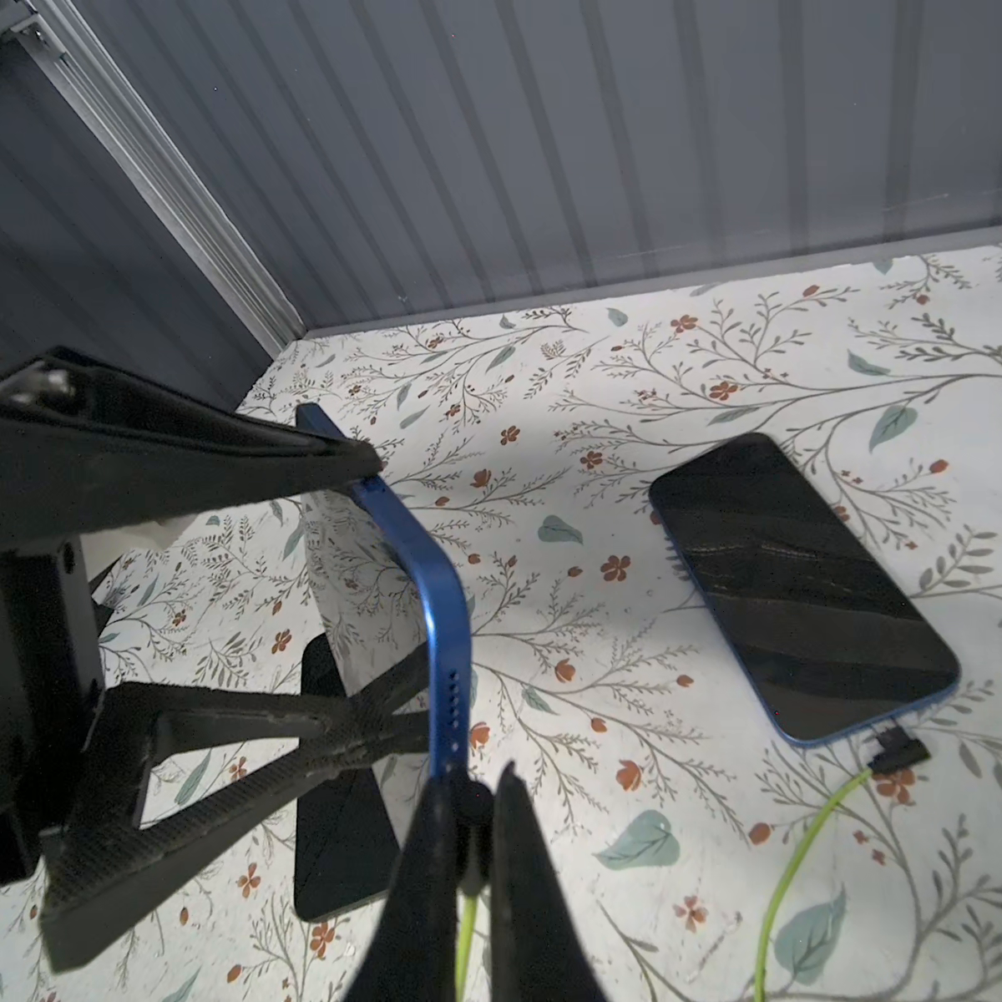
gripper opening for the black phone at (842, 655): 7 centimeters.
the black phone at (842, 655) observed depth: 23 centimeters.
the black phone at (842, 655) tip-to-tip length: 15 centimeters.
